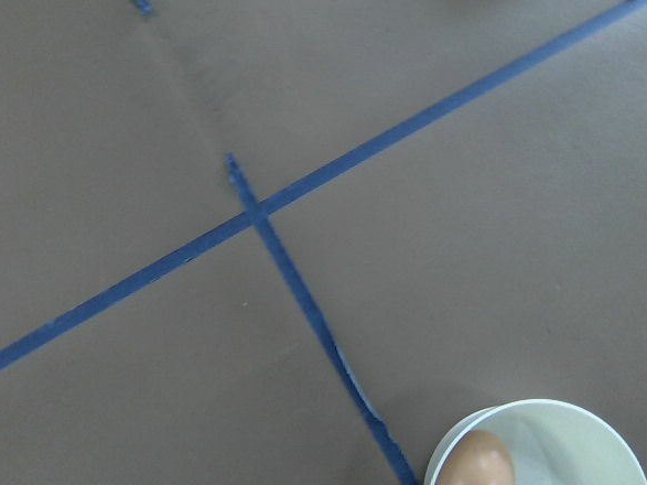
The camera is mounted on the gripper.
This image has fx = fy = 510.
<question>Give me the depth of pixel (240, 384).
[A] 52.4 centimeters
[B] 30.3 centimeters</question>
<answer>[B] 30.3 centimeters</answer>
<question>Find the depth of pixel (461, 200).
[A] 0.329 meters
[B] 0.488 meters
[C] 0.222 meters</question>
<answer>[A] 0.329 meters</answer>
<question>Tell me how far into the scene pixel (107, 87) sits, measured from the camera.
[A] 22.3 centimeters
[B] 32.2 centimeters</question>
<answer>[B] 32.2 centimeters</answer>
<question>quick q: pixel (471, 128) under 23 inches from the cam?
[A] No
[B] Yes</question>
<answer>[B] Yes</answer>
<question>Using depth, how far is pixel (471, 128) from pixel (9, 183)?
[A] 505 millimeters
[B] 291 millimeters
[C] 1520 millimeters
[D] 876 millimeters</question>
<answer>[B] 291 millimeters</answer>
